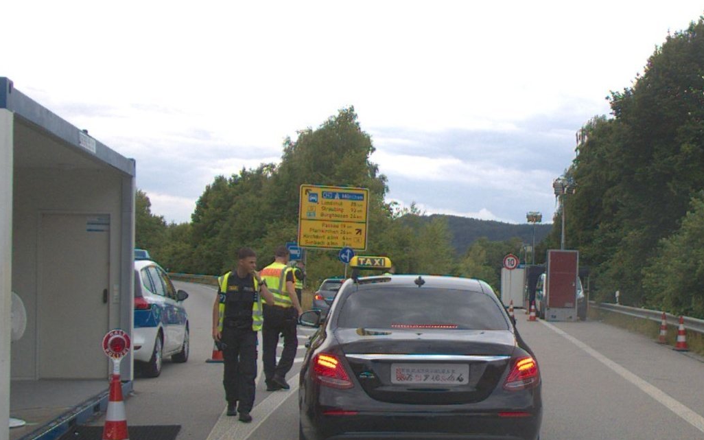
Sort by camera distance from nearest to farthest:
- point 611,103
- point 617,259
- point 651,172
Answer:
point 651,172
point 611,103
point 617,259

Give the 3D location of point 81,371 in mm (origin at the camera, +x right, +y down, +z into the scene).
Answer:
(-3378, 1827, 14294)

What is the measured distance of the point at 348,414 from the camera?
7519mm

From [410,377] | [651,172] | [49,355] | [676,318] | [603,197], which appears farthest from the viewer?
[603,197]

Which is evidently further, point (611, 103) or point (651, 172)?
point (611, 103)

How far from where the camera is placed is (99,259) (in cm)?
1437

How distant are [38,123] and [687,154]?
35.4 m

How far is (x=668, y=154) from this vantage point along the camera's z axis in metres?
42.6

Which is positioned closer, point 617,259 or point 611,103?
point 611,103

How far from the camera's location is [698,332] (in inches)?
981

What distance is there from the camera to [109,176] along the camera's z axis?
14.3 meters

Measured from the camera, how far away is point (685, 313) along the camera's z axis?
26594 millimetres

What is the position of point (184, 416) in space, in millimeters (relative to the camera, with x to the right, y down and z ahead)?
(-1746, 1973, 11836)

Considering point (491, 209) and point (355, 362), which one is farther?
point (491, 209)

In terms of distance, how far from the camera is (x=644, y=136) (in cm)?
4358

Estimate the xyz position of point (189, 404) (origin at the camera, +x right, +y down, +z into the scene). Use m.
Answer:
(-1.86, 2.02, 12.93)

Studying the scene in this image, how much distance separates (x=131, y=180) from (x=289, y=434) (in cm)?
495

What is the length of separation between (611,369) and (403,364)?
11665 millimetres

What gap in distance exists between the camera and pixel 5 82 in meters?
8.39

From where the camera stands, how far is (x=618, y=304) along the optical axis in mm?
41098

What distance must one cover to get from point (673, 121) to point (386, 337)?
35.8m

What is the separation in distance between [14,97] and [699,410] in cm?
827

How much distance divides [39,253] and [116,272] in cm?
96
